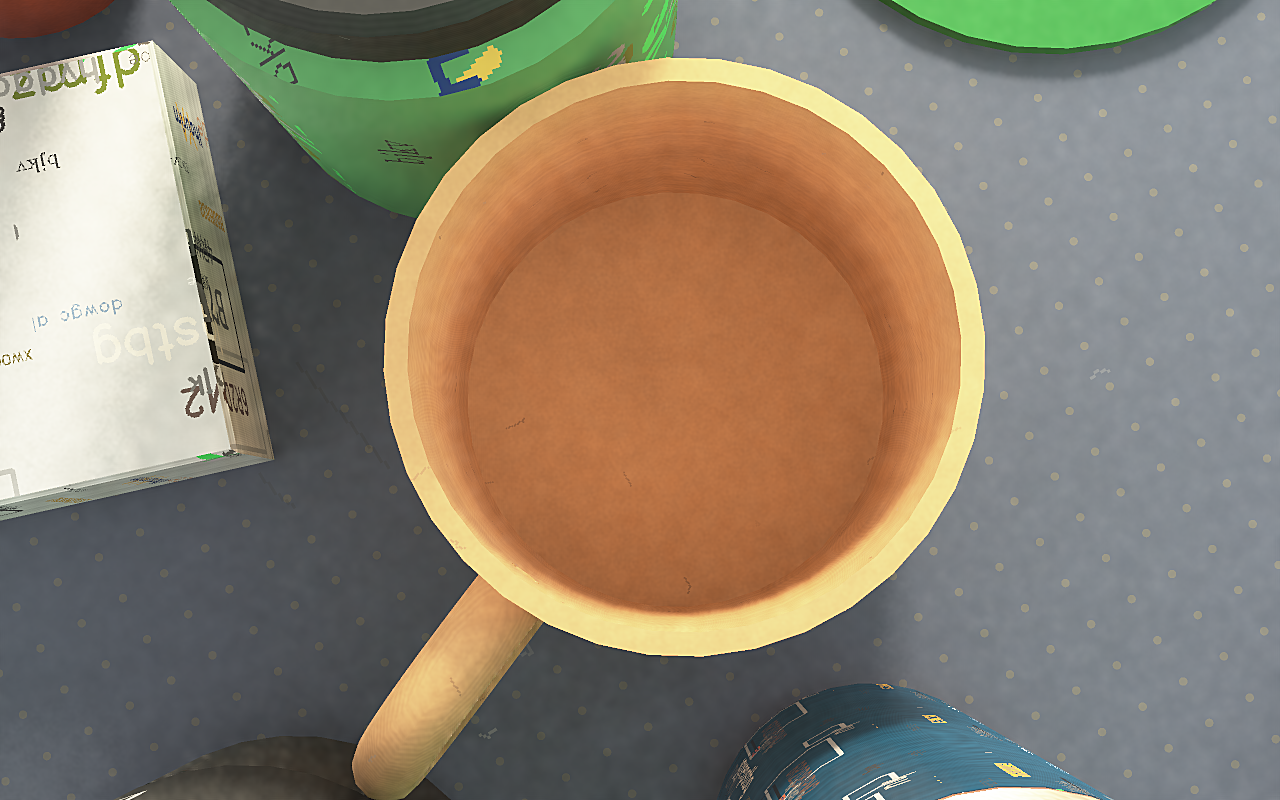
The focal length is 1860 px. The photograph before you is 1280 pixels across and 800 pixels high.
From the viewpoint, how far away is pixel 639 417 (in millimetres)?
312

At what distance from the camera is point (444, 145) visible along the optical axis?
9.84 inches

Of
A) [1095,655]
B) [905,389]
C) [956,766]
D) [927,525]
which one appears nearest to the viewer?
[956,766]

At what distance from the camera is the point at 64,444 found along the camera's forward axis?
287 mm

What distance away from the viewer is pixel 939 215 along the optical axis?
0.772 ft

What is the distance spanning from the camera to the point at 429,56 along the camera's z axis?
0.215m

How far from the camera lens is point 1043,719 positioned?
0.312 metres

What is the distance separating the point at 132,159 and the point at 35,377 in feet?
0.122

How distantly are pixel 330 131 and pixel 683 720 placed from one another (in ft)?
0.395

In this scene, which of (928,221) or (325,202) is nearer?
(928,221)

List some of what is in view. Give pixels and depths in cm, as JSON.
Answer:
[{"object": "mug", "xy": [669, 377], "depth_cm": 31.3}]

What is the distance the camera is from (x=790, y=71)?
0.320 meters

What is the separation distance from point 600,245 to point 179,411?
0.248ft

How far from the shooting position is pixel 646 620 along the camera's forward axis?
0.839ft

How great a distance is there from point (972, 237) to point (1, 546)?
174 millimetres

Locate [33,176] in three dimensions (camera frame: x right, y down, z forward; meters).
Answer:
(-0.095, -0.035, 0.289)

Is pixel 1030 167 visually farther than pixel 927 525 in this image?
Yes

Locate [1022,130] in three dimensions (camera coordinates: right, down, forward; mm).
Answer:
(66, -46, 320)
